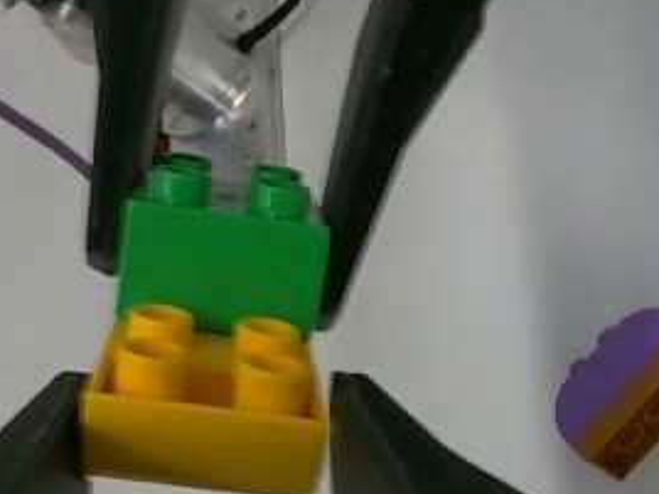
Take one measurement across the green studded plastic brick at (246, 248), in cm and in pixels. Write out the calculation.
True size ≈ 3.1 cm
Edge pixels: (125, 235), (325, 257)
Size in the image = √((325 − 125)² + (257 − 235)²) = 201 px
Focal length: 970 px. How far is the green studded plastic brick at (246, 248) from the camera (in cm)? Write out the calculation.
Depth = focal length × true size ÷ size in the image = 970 × 3.1 ÷ 201 = 15.0 cm
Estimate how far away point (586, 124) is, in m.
0.44
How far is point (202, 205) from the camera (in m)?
0.15
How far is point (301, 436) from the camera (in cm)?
12.3
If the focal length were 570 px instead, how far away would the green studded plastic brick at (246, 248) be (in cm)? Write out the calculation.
Depth = focal length × true size ÷ size in the image = 570 × 3.1 ÷ 201 = 8.8 cm
